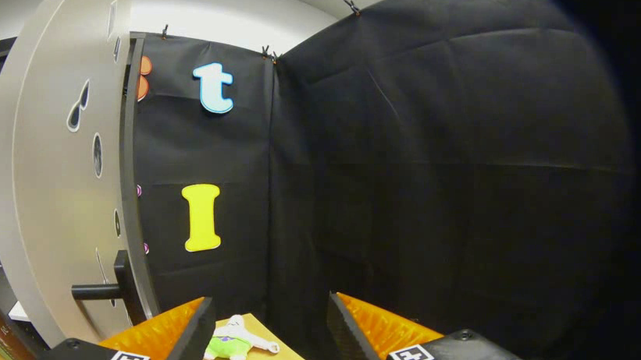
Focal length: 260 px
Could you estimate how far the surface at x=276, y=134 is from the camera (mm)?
1299 mm
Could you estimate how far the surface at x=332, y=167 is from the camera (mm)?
1019 mm
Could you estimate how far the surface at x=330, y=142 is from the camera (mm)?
1023 mm
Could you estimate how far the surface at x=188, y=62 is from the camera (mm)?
997 mm
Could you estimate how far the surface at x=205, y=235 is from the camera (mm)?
1044 mm
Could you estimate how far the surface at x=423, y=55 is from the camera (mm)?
658 mm
